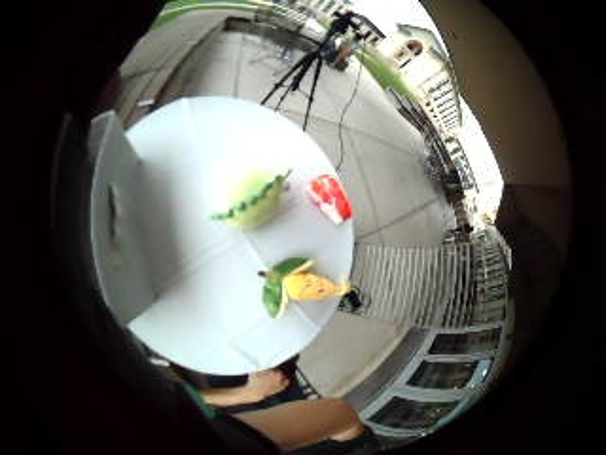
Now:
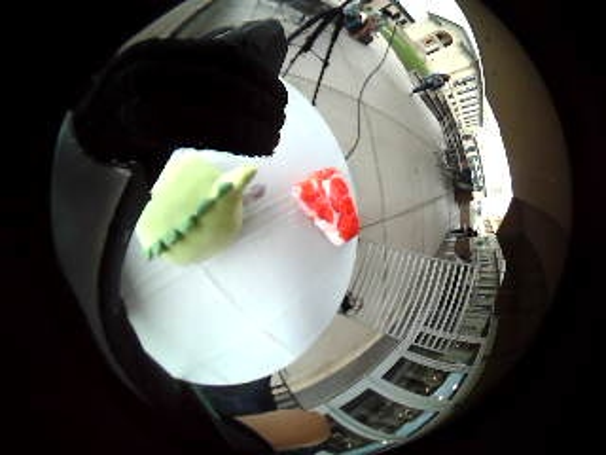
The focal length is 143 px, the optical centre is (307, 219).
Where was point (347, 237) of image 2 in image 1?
[343, 216]
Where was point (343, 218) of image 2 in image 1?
[339, 201]
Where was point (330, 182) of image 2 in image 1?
[327, 180]
